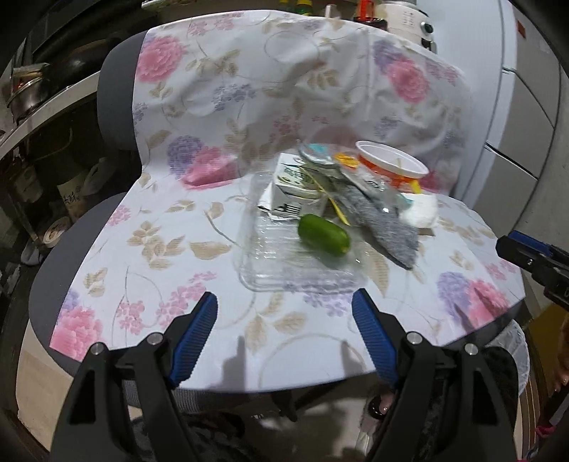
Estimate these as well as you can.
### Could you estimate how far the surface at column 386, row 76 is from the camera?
Roughly 12.1 in from the viewpoint.

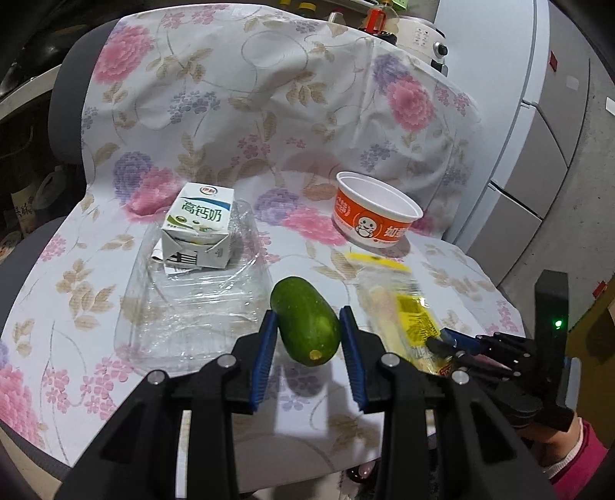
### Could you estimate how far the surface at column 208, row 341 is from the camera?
Roughly 6.5 in from the viewpoint.

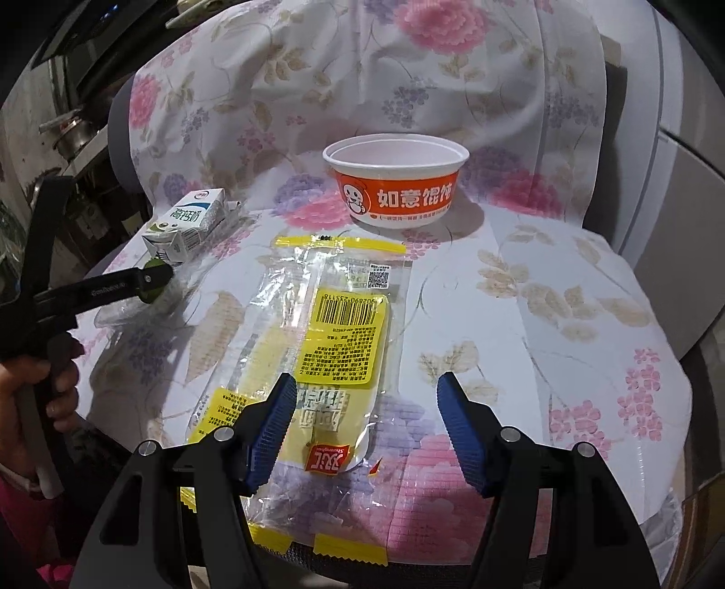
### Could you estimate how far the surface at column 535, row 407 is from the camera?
Roughly 5.0 in from the viewpoint.

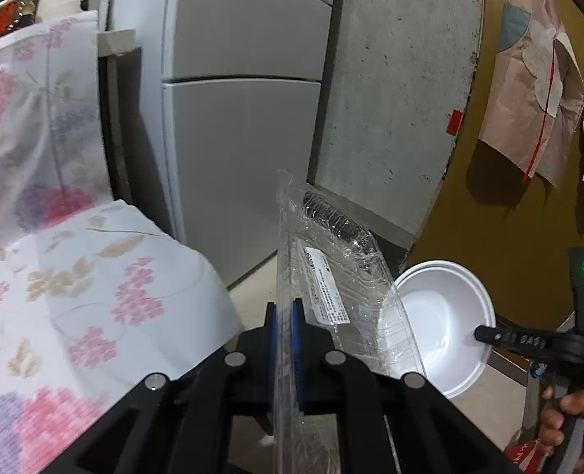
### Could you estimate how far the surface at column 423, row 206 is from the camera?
Roughly 29.9 in from the viewpoint.

